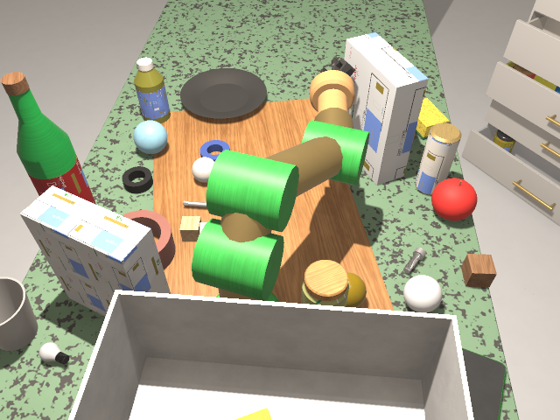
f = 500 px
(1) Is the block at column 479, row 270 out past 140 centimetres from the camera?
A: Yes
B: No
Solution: B
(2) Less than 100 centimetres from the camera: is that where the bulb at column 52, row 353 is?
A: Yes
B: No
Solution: A
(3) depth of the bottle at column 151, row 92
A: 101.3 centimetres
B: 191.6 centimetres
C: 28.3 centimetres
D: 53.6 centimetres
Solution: A
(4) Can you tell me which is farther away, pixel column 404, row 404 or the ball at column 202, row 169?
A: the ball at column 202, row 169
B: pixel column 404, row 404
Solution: A
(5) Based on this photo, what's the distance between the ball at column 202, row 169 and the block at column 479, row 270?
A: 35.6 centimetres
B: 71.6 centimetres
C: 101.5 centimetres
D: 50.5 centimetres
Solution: D
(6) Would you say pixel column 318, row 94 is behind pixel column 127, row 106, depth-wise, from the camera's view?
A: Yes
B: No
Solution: B
